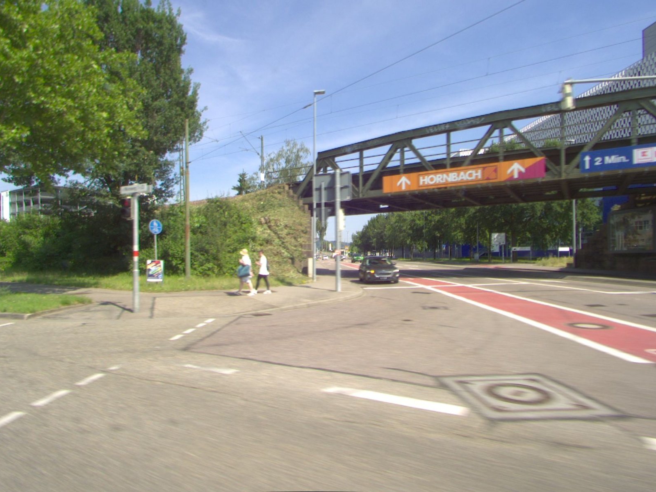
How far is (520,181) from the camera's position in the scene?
73.3ft

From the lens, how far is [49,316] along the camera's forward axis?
9979mm

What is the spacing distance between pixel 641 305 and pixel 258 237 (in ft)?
58.0

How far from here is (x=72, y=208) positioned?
25371 mm

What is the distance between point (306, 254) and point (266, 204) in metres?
6.14

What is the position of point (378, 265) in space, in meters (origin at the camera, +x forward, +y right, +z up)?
(21.75, 2.67, -1.03)

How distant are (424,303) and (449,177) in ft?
43.5

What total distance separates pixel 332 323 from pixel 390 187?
59.2 ft

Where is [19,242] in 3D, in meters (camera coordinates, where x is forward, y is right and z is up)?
(34.13, -27.04, 0.32)

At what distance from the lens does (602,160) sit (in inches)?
793

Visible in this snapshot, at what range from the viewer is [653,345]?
21.9ft

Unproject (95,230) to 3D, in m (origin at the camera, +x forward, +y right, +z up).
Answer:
(26.83, -15.91, 1.03)

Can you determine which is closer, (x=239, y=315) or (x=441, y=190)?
(x=239, y=315)

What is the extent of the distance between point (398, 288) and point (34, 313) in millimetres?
13813

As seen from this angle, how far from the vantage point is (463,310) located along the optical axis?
35.5 feet

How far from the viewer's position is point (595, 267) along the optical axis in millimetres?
31462

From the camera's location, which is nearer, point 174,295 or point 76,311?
point 76,311

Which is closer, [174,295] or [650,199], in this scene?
[174,295]

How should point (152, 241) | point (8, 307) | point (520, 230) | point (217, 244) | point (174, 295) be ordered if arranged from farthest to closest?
point (520, 230) → point (152, 241) → point (217, 244) → point (174, 295) → point (8, 307)

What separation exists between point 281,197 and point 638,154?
20300 millimetres

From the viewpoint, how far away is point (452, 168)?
2386 cm

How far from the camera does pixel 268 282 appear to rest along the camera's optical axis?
1467 centimetres

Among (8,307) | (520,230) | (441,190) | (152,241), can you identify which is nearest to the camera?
(8,307)
